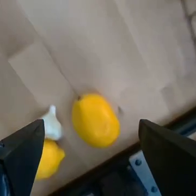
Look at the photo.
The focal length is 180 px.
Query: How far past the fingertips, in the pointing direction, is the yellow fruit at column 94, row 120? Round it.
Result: 0.07 m.
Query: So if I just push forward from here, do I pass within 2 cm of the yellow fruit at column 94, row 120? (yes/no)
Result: No.
